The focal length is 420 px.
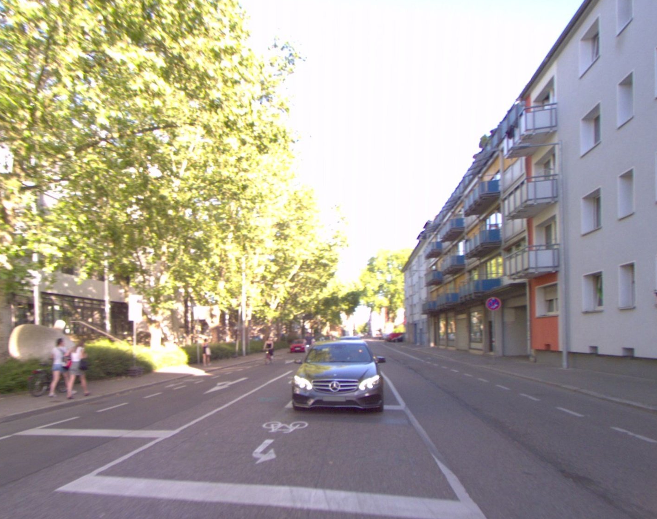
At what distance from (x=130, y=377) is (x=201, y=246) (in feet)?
31.6

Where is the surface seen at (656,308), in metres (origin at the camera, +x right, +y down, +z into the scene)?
(8.62, 1.50, 13.26)

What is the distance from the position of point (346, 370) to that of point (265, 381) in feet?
25.4

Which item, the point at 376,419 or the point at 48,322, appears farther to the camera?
the point at 48,322

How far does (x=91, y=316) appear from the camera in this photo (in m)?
38.3

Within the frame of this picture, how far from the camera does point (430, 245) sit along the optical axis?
44141 millimetres

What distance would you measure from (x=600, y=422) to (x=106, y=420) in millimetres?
9994

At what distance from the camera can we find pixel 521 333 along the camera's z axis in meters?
26.7

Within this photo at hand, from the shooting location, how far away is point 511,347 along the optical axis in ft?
87.5

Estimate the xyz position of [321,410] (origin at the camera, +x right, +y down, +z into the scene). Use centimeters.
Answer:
(-17, 336, 913)

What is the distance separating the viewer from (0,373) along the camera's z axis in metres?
10.0

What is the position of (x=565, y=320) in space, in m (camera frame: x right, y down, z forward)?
(8.68, 2.48, 17.78)

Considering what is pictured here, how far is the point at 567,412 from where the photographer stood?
9.75 m

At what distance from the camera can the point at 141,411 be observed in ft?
30.8

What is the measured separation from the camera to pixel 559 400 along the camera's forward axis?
1139 cm

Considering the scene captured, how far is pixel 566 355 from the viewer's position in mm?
17468

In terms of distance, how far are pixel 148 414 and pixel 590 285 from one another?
1567 centimetres

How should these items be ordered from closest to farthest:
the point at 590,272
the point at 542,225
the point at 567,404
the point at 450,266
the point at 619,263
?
the point at 567,404
the point at 619,263
the point at 590,272
the point at 542,225
the point at 450,266

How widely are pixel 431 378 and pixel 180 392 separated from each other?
9496 mm

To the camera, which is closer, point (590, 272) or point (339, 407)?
point (339, 407)

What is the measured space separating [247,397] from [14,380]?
6702 mm

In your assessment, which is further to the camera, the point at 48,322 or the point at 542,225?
the point at 48,322

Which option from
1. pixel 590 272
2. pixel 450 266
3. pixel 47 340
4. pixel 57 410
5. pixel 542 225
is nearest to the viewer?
pixel 57 410
